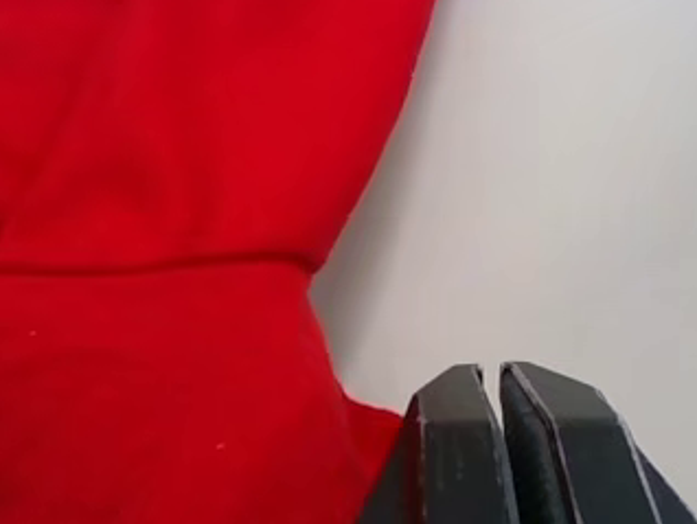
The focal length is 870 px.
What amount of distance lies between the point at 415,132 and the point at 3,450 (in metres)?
0.087

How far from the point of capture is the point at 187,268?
0.128 m

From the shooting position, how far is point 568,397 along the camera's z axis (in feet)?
0.243

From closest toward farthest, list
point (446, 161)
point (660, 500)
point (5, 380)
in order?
1. point (660, 500)
2. point (5, 380)
3. point (446, 161)

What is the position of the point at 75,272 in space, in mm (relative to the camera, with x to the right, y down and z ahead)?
(-39, 2, 126)

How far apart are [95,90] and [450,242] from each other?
0.063 metres

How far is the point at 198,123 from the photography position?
5.66 inches

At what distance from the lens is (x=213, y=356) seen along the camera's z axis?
0.382 ft

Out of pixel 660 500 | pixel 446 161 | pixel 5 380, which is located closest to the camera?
pixel 660 500

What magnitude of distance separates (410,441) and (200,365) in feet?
0.153

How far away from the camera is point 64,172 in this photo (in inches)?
5.38

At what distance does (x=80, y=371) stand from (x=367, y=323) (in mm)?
42

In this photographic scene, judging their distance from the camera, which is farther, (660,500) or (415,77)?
(415,77)

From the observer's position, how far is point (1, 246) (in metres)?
0.127

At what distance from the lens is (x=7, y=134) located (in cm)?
14.4

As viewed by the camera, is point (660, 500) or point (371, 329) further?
point (371, 329)

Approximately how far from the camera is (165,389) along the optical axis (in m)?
0.112

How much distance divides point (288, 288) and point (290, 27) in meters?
0.057

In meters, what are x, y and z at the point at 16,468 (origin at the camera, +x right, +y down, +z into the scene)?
(-0.038, 0.024, 0.100)

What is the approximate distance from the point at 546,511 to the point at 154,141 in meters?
0.096

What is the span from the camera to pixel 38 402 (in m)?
0.107

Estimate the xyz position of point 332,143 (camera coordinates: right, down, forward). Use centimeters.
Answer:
(-0.3, -1.9, 14.6)
